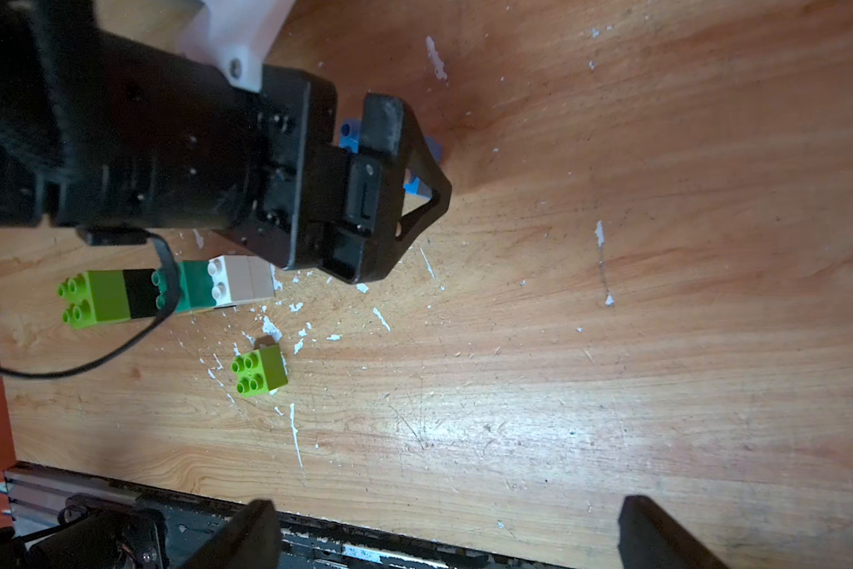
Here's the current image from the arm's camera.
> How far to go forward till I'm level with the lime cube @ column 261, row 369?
17.6 cm.
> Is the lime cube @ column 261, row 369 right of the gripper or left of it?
Left.
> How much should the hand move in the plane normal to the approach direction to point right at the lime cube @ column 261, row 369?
14.7 cm left / 8.4 cm down.
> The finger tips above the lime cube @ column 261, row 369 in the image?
No.
